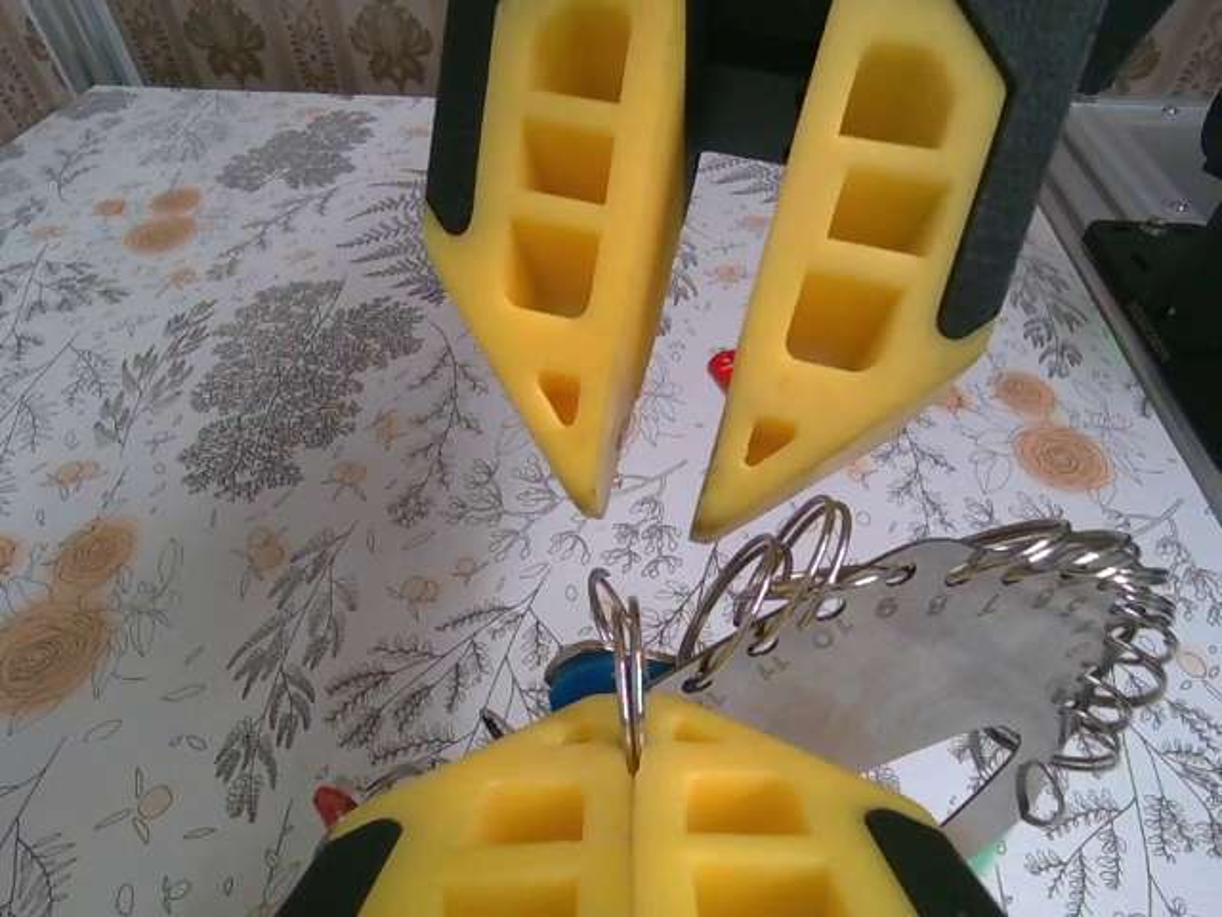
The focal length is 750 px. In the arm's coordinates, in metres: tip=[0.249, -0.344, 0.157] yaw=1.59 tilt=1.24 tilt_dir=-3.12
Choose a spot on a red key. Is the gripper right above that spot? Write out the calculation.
Red key: pixel (715, 371)
Spot straight below the gripper: below the image
Error right in the image ≈ 0.041 m
Error up in the image ≈ 0.237 m
Image right, in the arm's axes = (cos(yaw), sin(yaw)) = (cos(1.59), sin(1.59)) = (-0.019, 1.000)
Image up, in the arm's axes = (-sin(yaw), cos(yaw)) = (-1.000, -0.019)
Move = error right × image right + error up × image up = 0.041 × (-0.019, 1.000) + 0.237 × (-1.000, -0.019) = (-0.238, 0.036) m
New position = tip + move = (0.249, -0.344) + (-0.238, 0.036) = (0.011, -0.308) m
Length of the move = √((-0.238)² + 0.036²) = 0.241 m
Lined up (within 0.02 m)? 0.241 ≥ 0.02, so no
